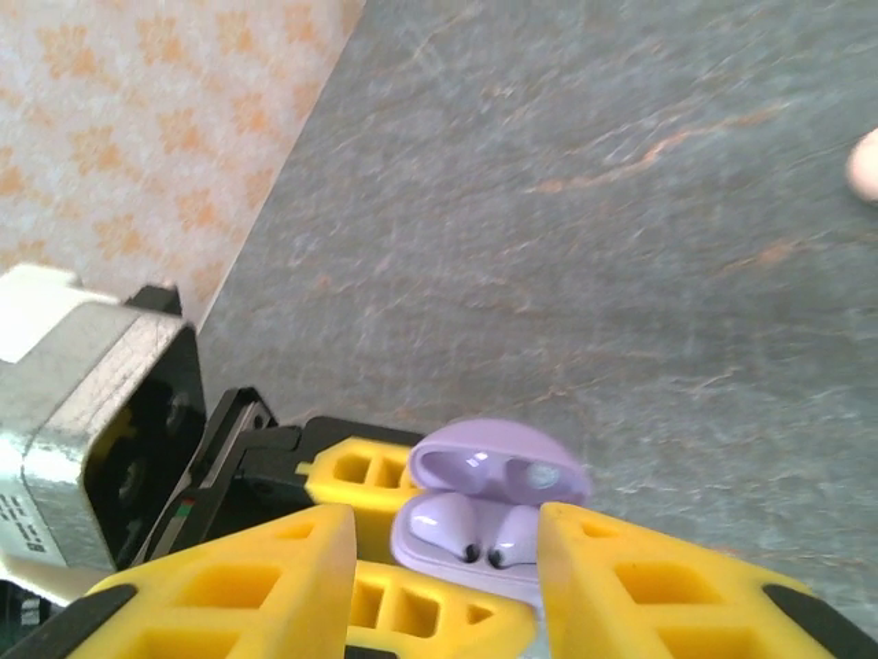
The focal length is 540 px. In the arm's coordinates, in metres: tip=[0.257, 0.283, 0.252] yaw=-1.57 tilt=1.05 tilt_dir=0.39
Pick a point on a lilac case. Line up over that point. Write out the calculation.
Lilac case: at (495, 515)
Going straight down, the gripper lands at: (706, 571)
Error right in the image ~ -0.014 m
Error up in the image ~ 0.007 m
Image right, in the arm's axes = (cos(yaw), sin(yaw)) = (cos(-1.57), sin(-1.57)) = (0.001, -1.000)
Image up, in the arm's axes = (-sin(yaw), cos(yaw)) = (1.000, 0.001)
Move = error right * image right + error up * image up = -0.014 * (0.001, -1.000) + 0.007 * (1.000, 0.001) = (0.007, 0.014) m
Target = tip + move = (0.257, 0.283) + (0.007, 0.014) = (0.264, 0.297) m
Distance to move = sqrt(0.007**2 + 0.014**2) = 0.016 m
Already lined up (within 0.02 m)? 0.016 < 0.02, so yes
